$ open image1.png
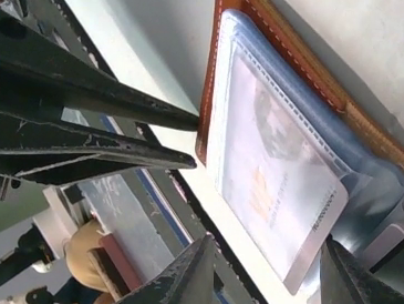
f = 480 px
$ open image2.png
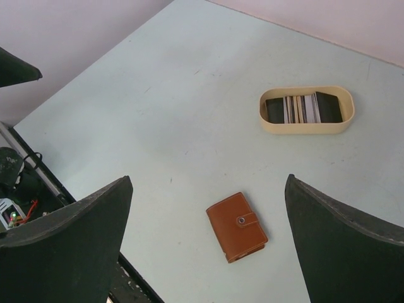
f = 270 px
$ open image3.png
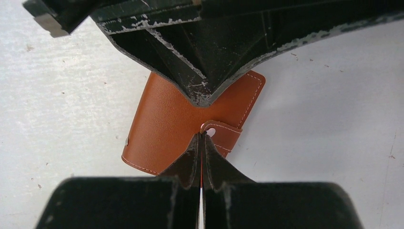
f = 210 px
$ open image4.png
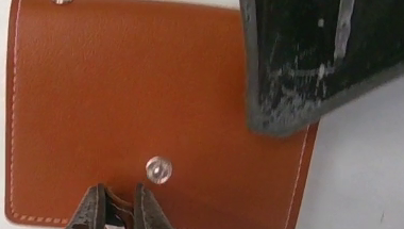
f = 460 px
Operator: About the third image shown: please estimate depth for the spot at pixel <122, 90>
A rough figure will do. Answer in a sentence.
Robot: Judging by eye, the spot at pixel <122, 90> is 16 cm from the camera.
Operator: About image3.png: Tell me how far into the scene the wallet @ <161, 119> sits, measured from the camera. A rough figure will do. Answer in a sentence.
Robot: The z-distance from the camera to the wallet @ <161, 119> is 15 cm.
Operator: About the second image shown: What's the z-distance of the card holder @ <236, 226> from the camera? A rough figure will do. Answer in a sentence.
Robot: The distance between the lens and the card holder @ <236, 226> is 48 cm.
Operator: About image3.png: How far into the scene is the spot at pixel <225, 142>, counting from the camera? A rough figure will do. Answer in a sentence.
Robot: The z-distance from the camera to the spot at pixel <225, 142> is 16 cm.
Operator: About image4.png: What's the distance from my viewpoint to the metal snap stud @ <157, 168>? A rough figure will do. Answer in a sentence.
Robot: Measured from the camera, the metal snap stud @ <157, 168> is 16 cm away.
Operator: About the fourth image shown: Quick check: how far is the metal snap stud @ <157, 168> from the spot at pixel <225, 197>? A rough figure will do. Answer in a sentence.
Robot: From the metal snap stud @ <157, 168> to the spot at pixel <225, 197> it is 3 cm.
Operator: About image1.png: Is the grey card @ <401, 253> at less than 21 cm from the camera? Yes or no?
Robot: Yes.
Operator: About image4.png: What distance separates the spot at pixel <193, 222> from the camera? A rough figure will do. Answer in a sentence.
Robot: The spot at pixel <193, 222> has a depth from the camera of 17 cm.
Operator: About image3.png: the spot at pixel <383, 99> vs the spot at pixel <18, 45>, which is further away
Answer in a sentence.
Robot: Of the spot at pixel <383, 99> and the spot at pixel <18, 45>, the one with the larger depth is the spot at pixel <383, 99>.
